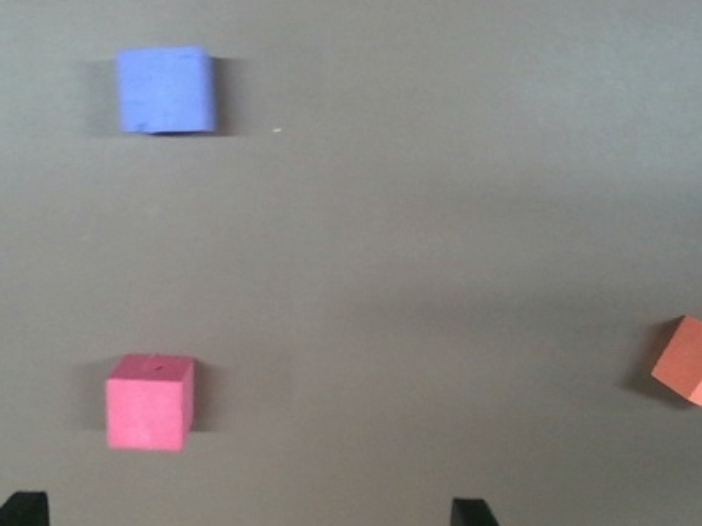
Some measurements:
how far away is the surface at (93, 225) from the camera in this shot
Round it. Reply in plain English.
Its depth is about 55 centimeters.
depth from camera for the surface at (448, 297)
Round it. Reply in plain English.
Its depth is about 59 centimeters.
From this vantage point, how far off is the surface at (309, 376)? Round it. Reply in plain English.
I'd estimate 59 centimeters.
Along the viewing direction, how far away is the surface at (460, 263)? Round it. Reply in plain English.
Looks like 58 centimeters.
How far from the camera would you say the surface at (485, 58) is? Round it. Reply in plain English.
Its depth is about 55 centimeters.
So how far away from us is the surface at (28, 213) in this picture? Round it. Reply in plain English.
54 centimeters.
